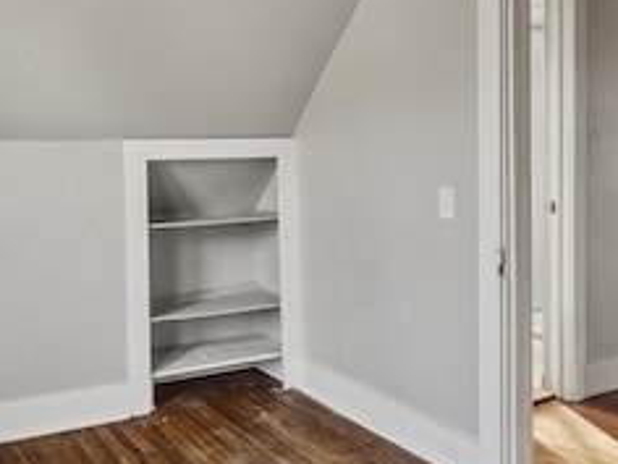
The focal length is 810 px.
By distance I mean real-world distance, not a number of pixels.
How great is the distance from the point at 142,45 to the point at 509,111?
4.81 feet

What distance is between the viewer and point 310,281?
3.97m

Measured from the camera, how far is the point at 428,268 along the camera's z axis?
3.19 meters

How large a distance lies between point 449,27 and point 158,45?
1168mm

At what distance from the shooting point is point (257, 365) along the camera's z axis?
4310mm

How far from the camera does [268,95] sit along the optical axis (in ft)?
12.2

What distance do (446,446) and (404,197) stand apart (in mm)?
960

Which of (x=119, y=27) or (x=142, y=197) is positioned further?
(x=142, y=197)

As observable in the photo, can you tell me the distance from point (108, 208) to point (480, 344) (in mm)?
1725

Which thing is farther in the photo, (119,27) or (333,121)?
(333,121)

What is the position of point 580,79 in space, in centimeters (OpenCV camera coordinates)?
(125, -72, 383)

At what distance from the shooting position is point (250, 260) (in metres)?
4.42

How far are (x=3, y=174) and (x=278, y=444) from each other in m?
1.62

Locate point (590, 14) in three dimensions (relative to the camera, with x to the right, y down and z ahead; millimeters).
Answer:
(1317, -1035, 3844)

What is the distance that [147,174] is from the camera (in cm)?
382

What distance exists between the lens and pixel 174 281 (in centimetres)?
421

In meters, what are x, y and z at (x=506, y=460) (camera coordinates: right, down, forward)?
(0.68, 0.78, 2.94)

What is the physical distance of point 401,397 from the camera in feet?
11.1

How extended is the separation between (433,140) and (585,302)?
1.39 m

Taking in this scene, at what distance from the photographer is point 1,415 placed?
340 centimetres
